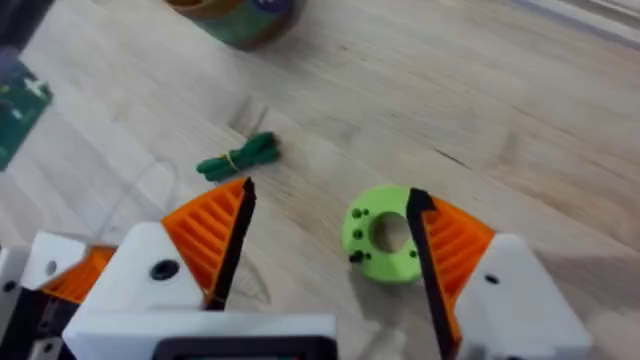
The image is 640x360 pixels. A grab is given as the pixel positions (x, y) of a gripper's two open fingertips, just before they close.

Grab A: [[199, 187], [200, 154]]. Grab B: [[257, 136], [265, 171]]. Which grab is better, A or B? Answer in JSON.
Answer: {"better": "B", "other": "slips"}

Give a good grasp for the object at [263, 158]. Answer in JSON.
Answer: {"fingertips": [[239, 145], [245, 176]]}

